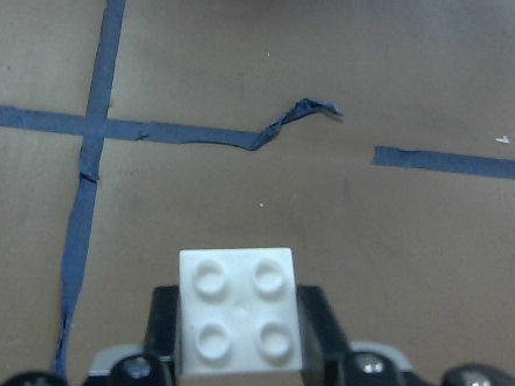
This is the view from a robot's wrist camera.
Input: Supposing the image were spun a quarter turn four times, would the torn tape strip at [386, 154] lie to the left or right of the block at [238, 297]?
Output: right
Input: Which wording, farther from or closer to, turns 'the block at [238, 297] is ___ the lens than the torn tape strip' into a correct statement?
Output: closer to
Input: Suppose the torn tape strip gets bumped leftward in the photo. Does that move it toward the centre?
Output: yes
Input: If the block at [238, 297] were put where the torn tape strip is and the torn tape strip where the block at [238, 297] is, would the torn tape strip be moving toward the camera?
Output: yes
